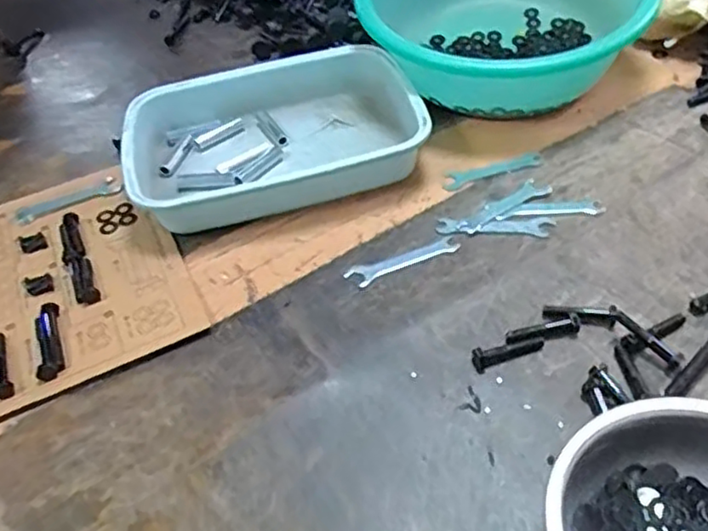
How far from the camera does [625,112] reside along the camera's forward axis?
0.770 metres

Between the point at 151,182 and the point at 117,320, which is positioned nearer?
the point at 117,320

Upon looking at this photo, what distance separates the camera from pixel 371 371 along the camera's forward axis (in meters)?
0.546

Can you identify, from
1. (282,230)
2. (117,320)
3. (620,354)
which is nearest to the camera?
(620,354)

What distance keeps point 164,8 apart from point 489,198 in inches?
30.90

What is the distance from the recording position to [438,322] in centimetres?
58.0

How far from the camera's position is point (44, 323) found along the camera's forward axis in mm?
628

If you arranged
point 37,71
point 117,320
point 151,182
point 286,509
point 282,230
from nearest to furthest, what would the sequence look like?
point 286,509, point 117,320, point 282,230, point 151,182, point 37,71

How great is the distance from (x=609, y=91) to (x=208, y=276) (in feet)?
1.735

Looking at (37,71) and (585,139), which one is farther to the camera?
(37,71)

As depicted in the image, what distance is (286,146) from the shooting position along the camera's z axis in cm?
79.0

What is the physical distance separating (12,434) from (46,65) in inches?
28.92

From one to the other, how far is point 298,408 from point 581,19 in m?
0.698

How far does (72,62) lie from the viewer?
1080 mm

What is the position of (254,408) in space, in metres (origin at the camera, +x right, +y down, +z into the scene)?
(-0.081, 0.116, 0.537)

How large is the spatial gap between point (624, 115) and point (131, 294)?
58.3 cm

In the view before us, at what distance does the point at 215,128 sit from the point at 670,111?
54.9 cm

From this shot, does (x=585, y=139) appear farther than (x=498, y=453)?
Yes

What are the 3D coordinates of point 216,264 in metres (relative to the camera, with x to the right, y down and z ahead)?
(-0.138, -0.001, 0.667)

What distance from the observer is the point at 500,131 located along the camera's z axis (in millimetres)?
762

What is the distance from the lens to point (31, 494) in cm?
51.1

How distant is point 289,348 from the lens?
1.885 feet

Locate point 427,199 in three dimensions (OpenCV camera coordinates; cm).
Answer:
(7.8, -7.0, 69.7)
